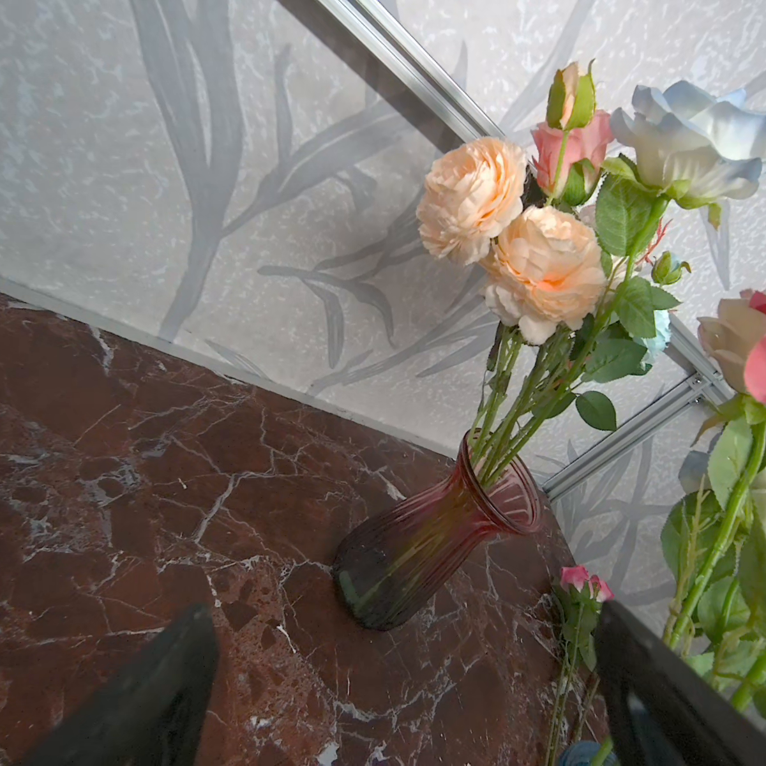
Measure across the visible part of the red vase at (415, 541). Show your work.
True size: about 22.7 cm
Opposite edges: (338, 595), (525, 466)
Size in the image = sqrt((525 - 338)^2 + (595 - 466)^2) = 227 px
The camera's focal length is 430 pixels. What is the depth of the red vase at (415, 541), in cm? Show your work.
Depth = focal length * true size / size in the image = 430 * 22.7 / 227 = 43.0 cm
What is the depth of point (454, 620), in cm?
53.8
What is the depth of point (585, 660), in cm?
64.6
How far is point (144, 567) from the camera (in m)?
0.36
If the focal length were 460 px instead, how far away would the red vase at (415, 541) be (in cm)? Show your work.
Depth = focal length * true size / size in the image = 460 * 22.7 / 227 = 46.0 cm
